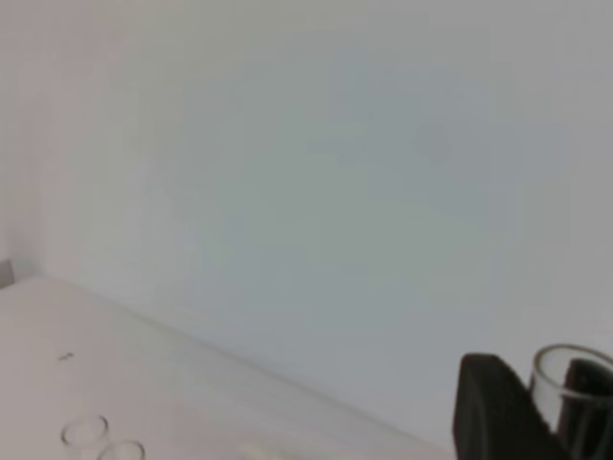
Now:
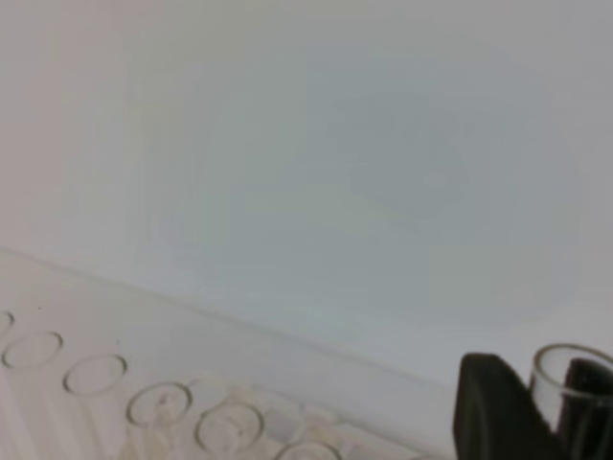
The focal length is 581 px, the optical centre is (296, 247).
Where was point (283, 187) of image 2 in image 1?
[333, 267]
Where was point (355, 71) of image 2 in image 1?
[406, 180]
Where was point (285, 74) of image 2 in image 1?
[343, 174]
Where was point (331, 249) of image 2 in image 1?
[374, 326]
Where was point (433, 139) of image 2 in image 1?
[472, 245]
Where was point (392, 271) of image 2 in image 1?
[428, 353]
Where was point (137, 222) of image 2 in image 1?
[200, 280]
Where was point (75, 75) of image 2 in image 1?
[158, 151]
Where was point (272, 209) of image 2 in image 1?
[322, 285]
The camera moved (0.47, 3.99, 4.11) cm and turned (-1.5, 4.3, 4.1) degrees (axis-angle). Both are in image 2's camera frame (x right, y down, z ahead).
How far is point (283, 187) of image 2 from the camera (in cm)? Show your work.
Same point in image 1: (333, 267)
Lens distortion: small
Without the rotation = (333, 267) rotated by (1.5, -4.3, -4.1) degrees = (290, 251)
Shift in y = 251 - 187 = 64 px
Pixels from centre = 251 - 247 = 4 px
Depth = (focal length · move down - pixels from centre · move ahead) / shift = (581 · 3.99 - 4 · 4.11) / 64 = (2318.19 - 16.44) / 64 = 2301.75 / 64 = 36.0 cm
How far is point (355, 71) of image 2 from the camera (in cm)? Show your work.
Same point in image 1: (406, 180)
Lens distortion: small
Without the rotation = (406, 180) rotated by (1.5, -4.3, -4.1) degrees = (356, 159)
Shift in y = 159 - 71 = 88 px
Pixels from centre = 159 - 247 = -88 px
Depth = (focal length · move down - pixels from centre · move ahead) / shift = (581 · 3.99 - (-88) · 4.11) / 88 = (2318.19 - (-361.68)) / 88 = 2679.87 / 88 = 30.5 cm
